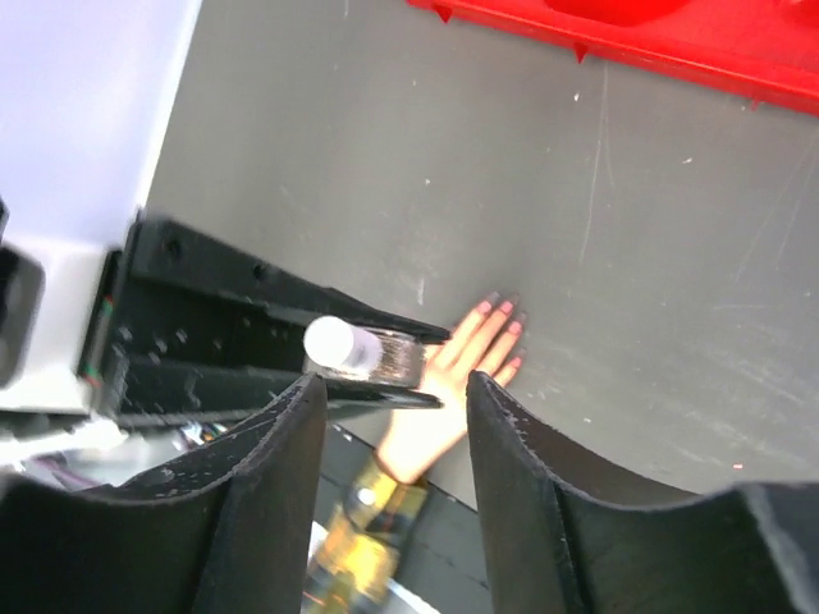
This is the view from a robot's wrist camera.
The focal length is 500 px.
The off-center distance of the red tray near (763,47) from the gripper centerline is 28.7 centimetres right.
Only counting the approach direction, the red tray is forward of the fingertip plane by 33.4 centimetres.
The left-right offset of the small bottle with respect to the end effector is 1.8 centimetres left.
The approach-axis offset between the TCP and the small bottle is 1.3 centimetres.
